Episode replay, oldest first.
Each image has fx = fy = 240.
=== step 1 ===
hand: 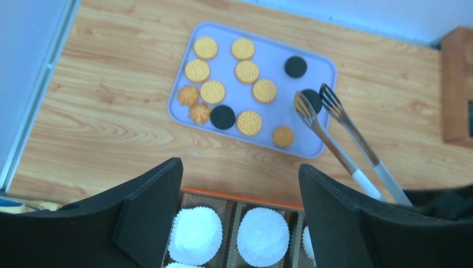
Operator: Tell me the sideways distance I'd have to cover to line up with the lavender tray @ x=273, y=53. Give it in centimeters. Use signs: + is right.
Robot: 6.2
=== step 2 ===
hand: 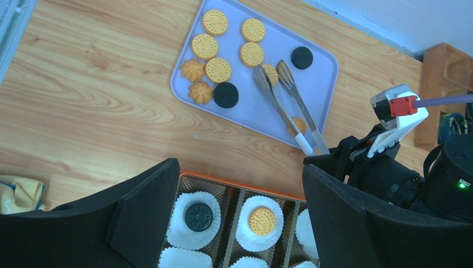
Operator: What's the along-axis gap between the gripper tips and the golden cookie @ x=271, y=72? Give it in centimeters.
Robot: 31.3
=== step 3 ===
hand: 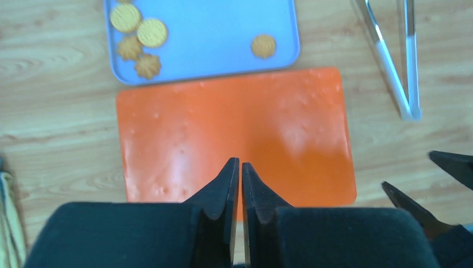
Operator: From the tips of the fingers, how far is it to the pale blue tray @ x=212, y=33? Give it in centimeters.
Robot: 32.1
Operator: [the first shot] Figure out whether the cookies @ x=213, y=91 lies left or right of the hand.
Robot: left
